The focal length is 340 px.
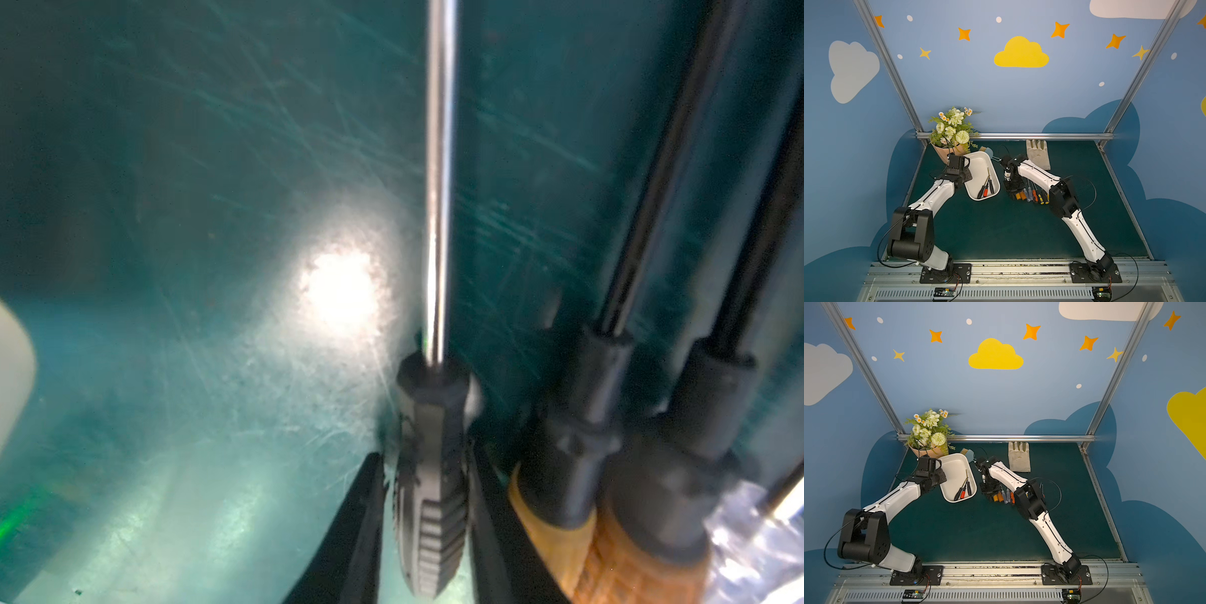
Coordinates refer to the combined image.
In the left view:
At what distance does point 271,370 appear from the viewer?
0.09 metres

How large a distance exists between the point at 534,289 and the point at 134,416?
12.6cm

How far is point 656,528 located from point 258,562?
151mm

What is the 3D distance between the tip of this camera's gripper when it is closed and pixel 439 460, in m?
0.03

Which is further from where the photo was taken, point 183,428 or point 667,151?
point 183,428

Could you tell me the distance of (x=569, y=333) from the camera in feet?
0.23

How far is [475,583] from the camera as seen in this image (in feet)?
0.30

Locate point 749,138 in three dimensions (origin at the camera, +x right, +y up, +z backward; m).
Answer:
(0.053, 0.023, -0.049)

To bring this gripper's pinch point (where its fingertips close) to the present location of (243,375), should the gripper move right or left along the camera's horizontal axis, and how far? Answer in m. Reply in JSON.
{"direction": "left", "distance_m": 0.051}

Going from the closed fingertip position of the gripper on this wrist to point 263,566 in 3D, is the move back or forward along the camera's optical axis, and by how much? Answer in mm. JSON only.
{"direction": "forward", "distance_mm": 53}

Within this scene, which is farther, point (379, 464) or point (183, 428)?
point (183, 428)

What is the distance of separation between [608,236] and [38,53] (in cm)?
10.8

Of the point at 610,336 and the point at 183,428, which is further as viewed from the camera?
the point at 183,428

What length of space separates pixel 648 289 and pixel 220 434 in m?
0.12

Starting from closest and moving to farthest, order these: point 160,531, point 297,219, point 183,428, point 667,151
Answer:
point 667,151
point 297,219
point 183,428
point 160,531

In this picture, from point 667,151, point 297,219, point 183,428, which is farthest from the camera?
point 183,428

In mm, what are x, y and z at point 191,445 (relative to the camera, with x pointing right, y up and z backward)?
(-69, -44, -114)

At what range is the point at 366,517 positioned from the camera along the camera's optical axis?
0.07m

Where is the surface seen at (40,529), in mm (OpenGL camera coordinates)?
(-170, -100, -168)

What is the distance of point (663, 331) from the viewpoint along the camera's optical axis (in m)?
0.07

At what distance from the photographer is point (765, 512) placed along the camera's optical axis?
3.00 inches

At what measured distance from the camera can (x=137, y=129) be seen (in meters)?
0.07

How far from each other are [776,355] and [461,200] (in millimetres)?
68

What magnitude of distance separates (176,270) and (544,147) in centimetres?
8.2

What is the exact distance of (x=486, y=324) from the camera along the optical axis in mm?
72

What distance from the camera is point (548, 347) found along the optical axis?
0.236 feet

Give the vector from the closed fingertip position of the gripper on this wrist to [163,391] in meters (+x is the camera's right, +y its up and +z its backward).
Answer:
(-0.079, 0.024, -0.007)
